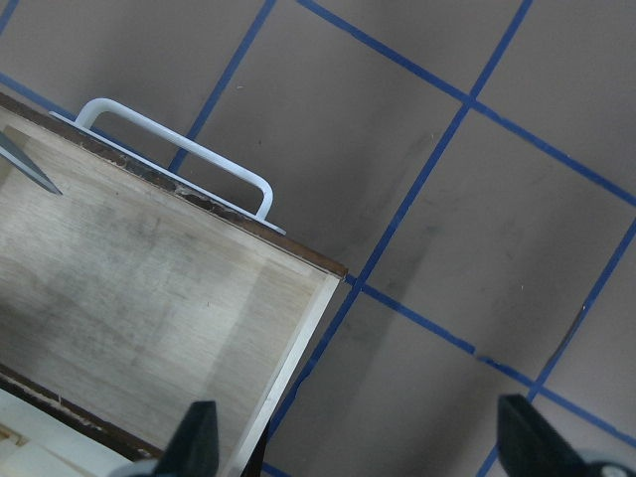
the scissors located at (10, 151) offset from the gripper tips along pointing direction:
154 millimeters.
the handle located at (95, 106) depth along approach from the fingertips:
213 millimeters.
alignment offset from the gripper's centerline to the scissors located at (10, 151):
219 millimeters left, then 101 millimeters up.
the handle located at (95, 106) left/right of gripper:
Left.
